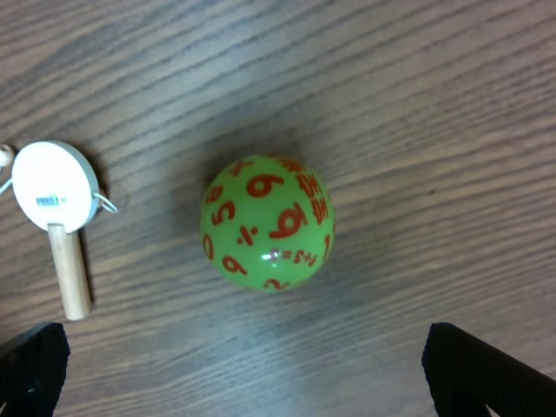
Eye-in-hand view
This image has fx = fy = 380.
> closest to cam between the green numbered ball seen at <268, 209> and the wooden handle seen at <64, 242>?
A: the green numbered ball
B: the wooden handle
A
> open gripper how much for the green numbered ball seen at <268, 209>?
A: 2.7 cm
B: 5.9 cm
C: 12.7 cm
B
